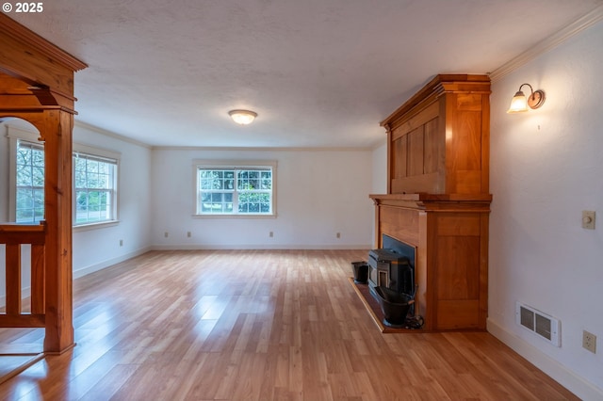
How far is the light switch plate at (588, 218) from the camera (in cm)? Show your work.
Endpoints: (588, 210), (588, 229)
Real span: about 11.5 cm
Apparent span = 229 - 210 = 19 px
Focal length: about 280 px
Distance = focal length * real span / apparent span = 280 * 11.5 / 19 = 169.5 cm
